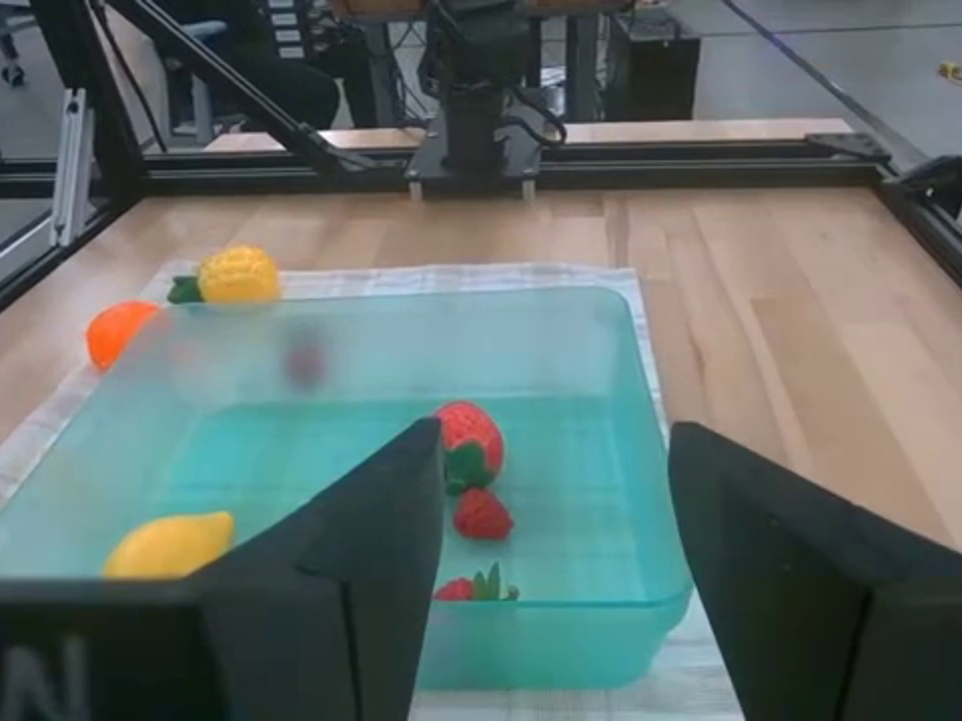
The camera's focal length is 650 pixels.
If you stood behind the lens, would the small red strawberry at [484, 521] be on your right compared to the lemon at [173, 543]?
yes
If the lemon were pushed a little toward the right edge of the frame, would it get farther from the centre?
no
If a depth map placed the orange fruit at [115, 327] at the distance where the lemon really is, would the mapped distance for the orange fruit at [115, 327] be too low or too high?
too low
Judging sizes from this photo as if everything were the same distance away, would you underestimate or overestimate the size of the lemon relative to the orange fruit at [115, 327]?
overestimate
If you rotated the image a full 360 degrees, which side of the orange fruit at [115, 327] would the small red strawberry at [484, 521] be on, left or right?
right
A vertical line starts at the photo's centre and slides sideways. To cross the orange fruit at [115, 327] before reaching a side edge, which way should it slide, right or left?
left
